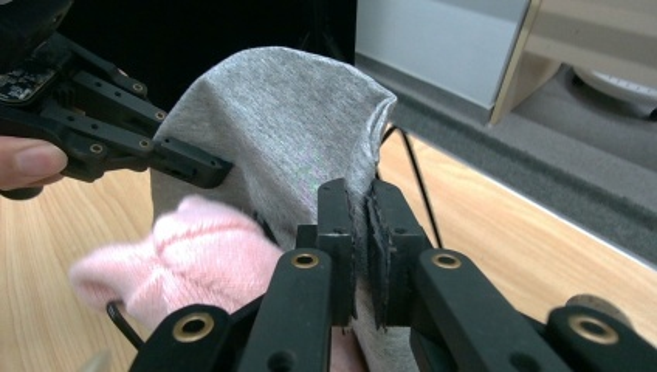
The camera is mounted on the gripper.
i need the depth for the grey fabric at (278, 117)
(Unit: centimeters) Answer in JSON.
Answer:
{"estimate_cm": 16.8}
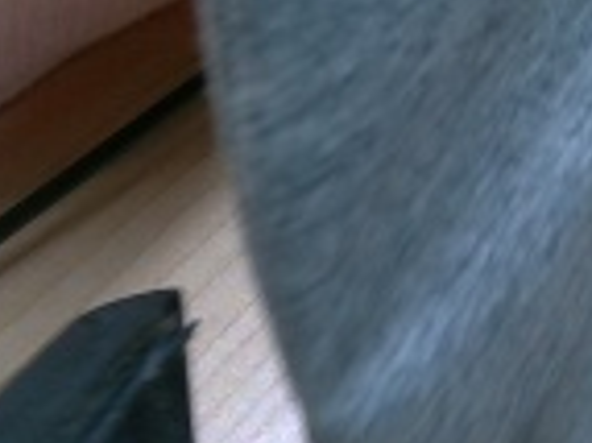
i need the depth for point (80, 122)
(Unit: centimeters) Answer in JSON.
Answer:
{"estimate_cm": 22.7}
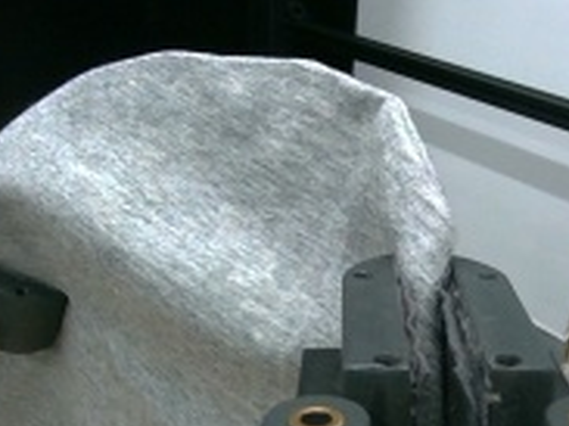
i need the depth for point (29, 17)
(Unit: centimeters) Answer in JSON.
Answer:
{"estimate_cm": 139.1}
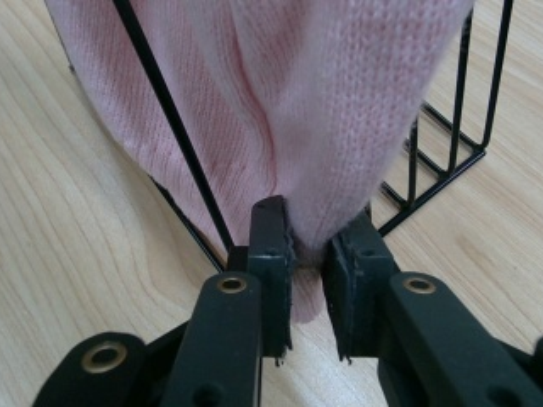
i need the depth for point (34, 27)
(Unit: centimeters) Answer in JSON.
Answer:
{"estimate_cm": 23.9}
